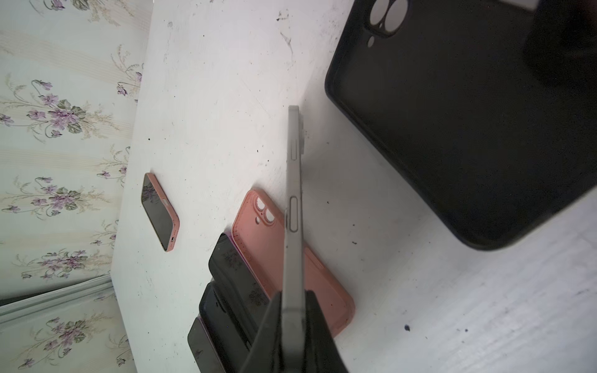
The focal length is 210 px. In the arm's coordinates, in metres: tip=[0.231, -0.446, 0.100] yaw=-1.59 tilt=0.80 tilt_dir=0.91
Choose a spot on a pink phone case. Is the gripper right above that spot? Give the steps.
Pink phone case: pixel (150, 175)
Going straight down, the gripper lands at: (364, 251)
Error right in the image ≈ -0.427 m
Error up in the image ≈ 0.061 m
Image right, in the arm's axes = (cos(yaw), sin(yaw)) = (cos(-1.59), sin(-1.59)) = (-0.019, -1.000)
Image up, in the arm's axes = (-sin(yaw), cos(yaw)) = (1.000, -0.019)
Move = error right * image right + error up * image up = -0.427 * (-0.019, -1.000) + 0.061 * (1.000, -0.019) = (0.069, 0.426) m
Goal = tip + move = (0.231, -0.446) + (0.069, 0.426) = (0.300, -0.020) m
Distance to move = sqrt(0.069^2 + 0.426^2) = 0.432 m
Lined up (within 0.02 m)? 0.432 >= 0.02, so no
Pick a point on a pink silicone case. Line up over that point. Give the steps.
Pink silicone case: pixel (258, 238)
Going straight down, the gripper lands at: (364, 251)
Error right in the image ≈ -0.120 m
Error up in the image ≈ -0.009 m, after correcting for the viewing angle (in raw pixels, the point is above the landing spot)
Image right, in the arm's axes = (cos(yaw), sin(yaw)) = (cos(-1.59), sin(-1.59)) = (-0.019, -1.000)
Image up, in the arm's axes = (-sin(yaw), cos(yaw)) = (1.000, -0.019)
Move = error right * image right + error up * image up = -0.120 * (-0.019, -1.000) + (-0.009) * (1.000, -0.019) = (-0.007, 0.120) m
Goal = tip + move = (0.231, -0.446) + (-0.007, 0.120) = (0.224, -0.326) m
Distance to move = sqrt((-0.007)^2 + 0.120^2) = 0.120 m
Lined up before moving (within 0.02 m)? 0.120 >= 0.02, so no
